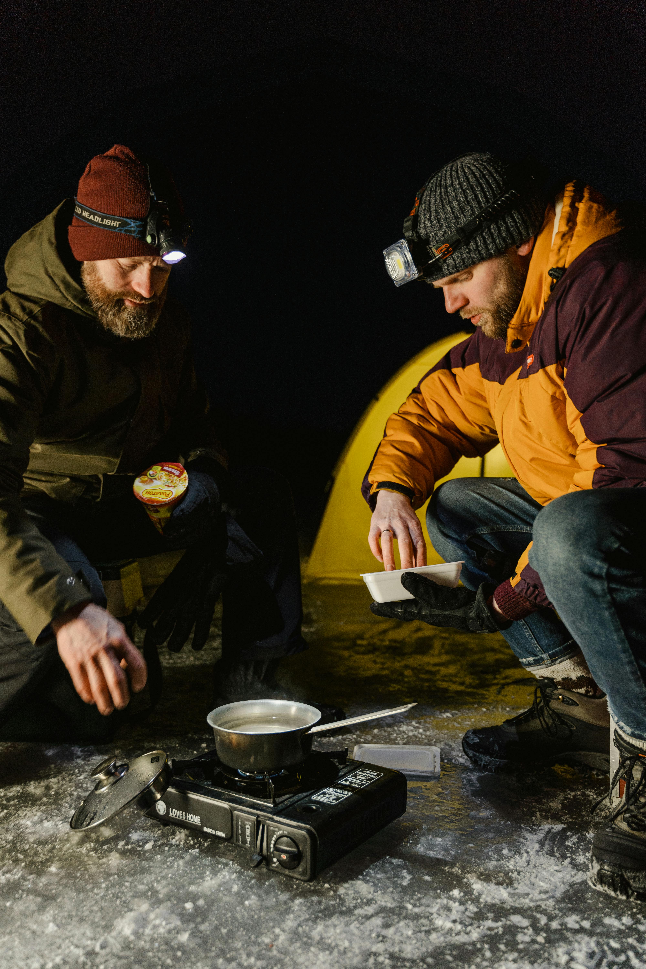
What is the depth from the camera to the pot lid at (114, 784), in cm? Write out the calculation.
Edge pixels: (71, 818), (170, 779)
Actual size parallel to the image plane: about 19.5 cm
Size in the image = sqrt((170 - 71)^2 + (818 - 779)^2) = 106 px
Focal length: about 700 px
Distance = focal length * actual size / size in the image = 700 * 19.5 / 106 = 128.8 cm
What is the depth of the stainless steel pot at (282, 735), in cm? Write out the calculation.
Edge pixels: (213, 710), (408, 709)
Actual size parallel to the image plane: about 36.0 cm
Size in the image = sqrt((408 - 213)^2 + (710 - 709)^2) = 195 px
Distance = focal length * actual size / size in the image = 700 * 36.0 / 195 = 129.2 cm
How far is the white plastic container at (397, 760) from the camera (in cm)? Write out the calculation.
Edge pixels: (353, 758), (440, 761)
Actual size parallel to the image plane: about 20.9 cm
Size in the image = sqrt((440 - 353)^2 + (761 - 758)^2) = 87 px
Distance = focal length * actual size / size in the image = 700 * 20.9 / 87 = 168.2 cm
